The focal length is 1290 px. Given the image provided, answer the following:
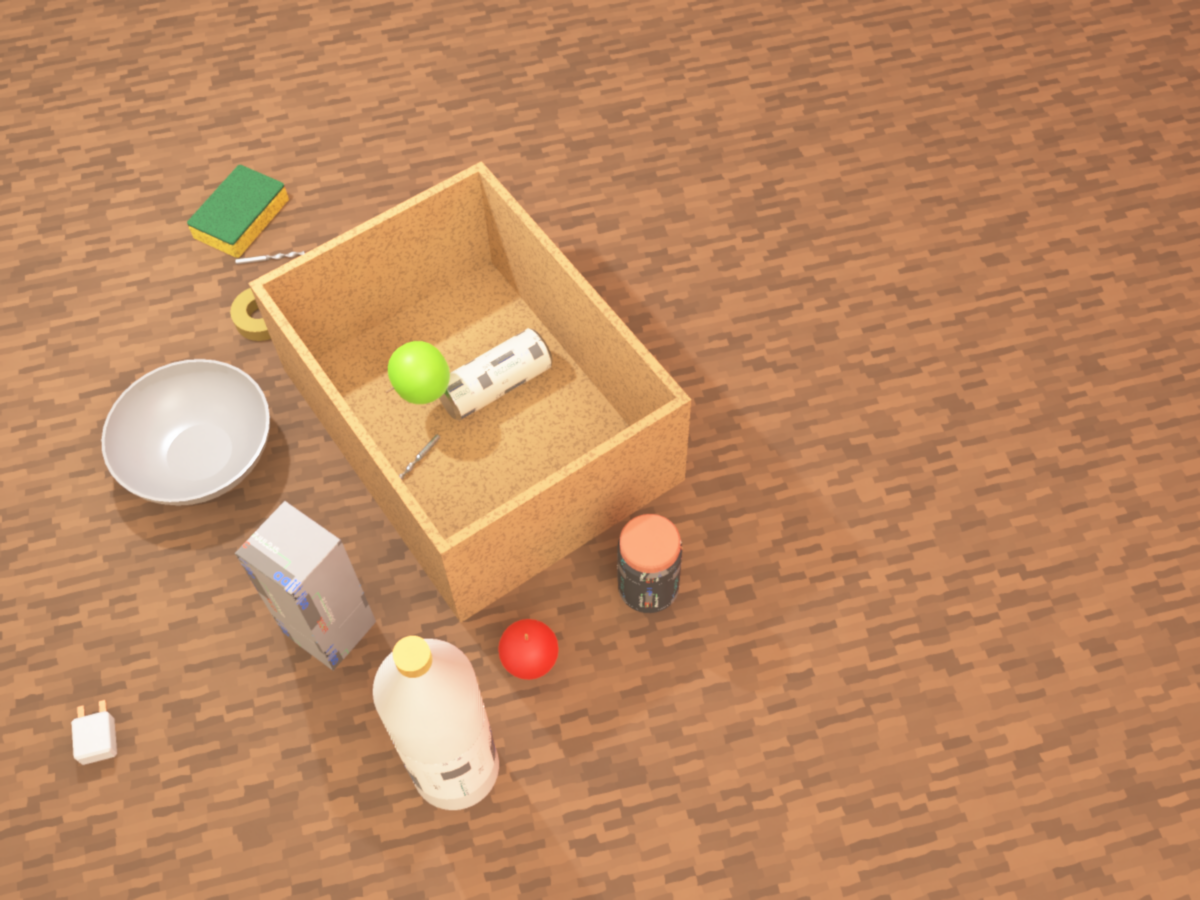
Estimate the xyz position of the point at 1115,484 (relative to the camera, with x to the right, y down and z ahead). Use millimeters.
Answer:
(580, 39, 1453)

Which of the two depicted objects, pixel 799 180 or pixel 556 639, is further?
pixel 799 180

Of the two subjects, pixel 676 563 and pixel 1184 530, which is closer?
pixel 676 563

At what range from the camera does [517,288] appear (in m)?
1.59

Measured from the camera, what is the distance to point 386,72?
1799 mm

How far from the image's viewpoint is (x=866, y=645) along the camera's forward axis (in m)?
1.36

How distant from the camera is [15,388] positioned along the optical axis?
1.54 metres

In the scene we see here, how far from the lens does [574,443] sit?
1.49 m

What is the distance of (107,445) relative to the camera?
1442 millimetres

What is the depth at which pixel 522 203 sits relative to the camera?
5.496ft

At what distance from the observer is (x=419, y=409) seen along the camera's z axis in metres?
1.51

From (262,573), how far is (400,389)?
30.5cm

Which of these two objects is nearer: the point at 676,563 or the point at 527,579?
the point at 676,563

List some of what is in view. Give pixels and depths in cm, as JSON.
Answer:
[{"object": "bottle", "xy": [437, 721], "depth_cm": 107.5}]

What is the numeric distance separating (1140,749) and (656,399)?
60.5cm

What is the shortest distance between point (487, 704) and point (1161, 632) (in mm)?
713

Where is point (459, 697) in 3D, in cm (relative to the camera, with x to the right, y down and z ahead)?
(-11.8, 20.7, 108.2)

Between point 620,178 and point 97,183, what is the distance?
0.69 metres
